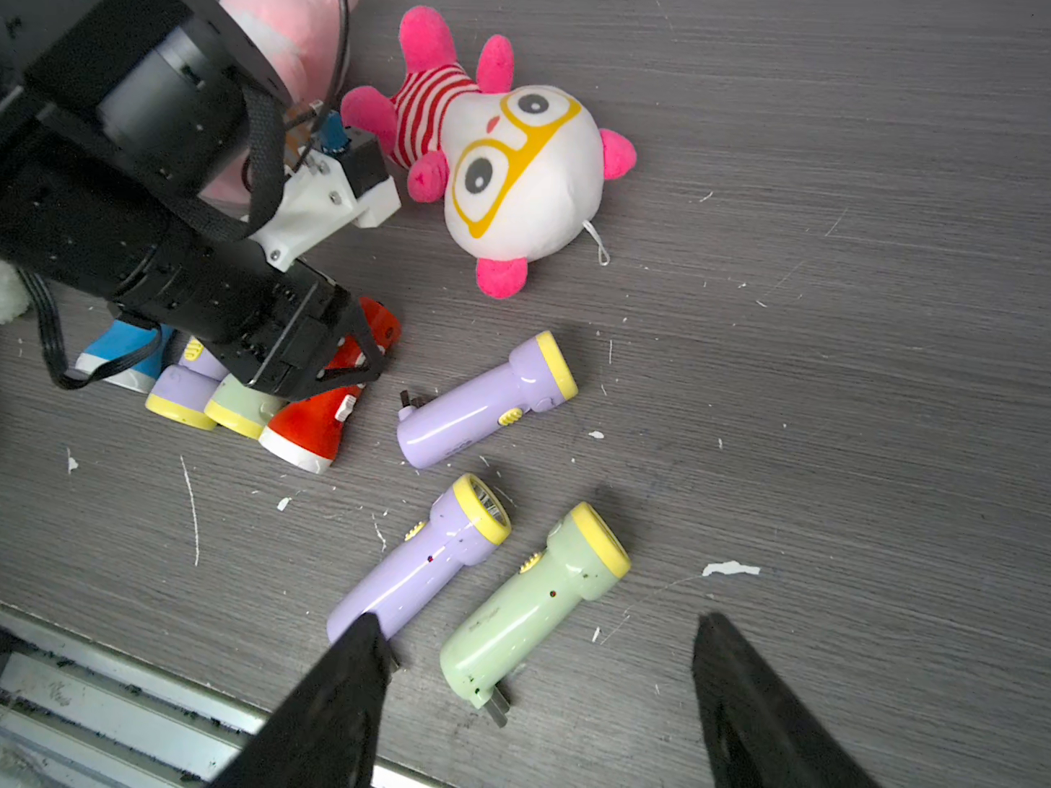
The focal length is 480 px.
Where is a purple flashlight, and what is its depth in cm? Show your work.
Location: (458, 537)
Edges: (394, 549), (437, 592)
Size in the image = √((437 - 394)² + (592 - 549)²) = 61 px
True size ≈ 3.5 cm
Distance = focal length · true size / size in the image = 480 · 3.5 / 61 = 27.5 cm
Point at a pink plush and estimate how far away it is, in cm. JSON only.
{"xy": [506, 151], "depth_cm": 29.5}
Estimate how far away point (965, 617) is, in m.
0.27
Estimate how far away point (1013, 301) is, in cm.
30.7
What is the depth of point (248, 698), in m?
0.32
